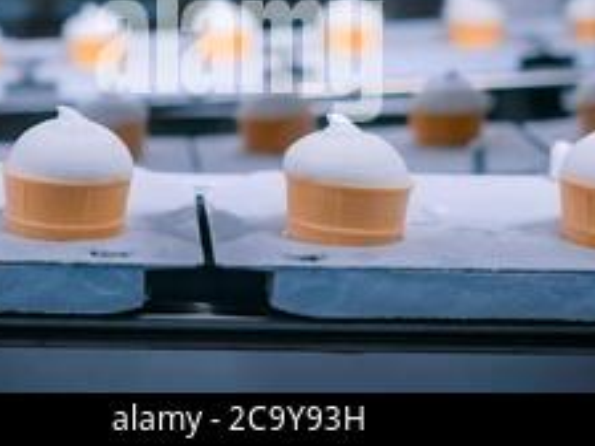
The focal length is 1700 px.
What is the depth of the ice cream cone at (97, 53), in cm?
286.1
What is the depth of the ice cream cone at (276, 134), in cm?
210.2
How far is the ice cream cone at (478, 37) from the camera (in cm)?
298.8
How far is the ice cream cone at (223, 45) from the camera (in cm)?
277.1
